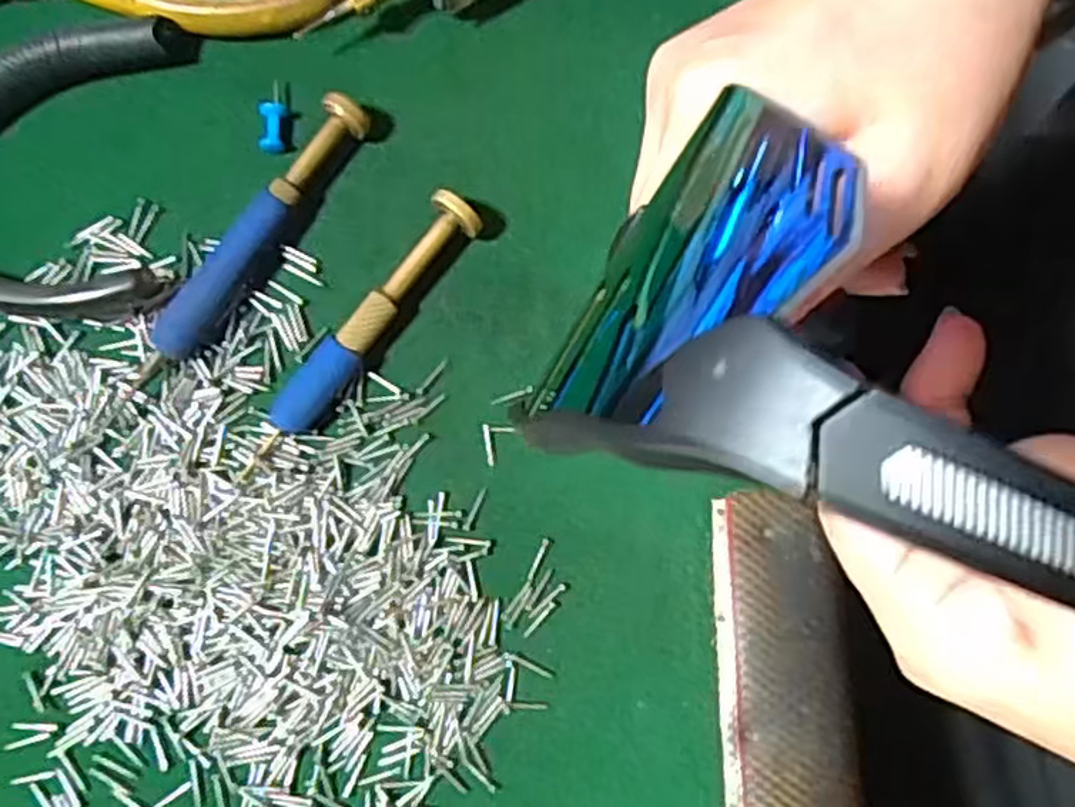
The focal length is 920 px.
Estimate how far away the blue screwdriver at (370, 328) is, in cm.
25.3
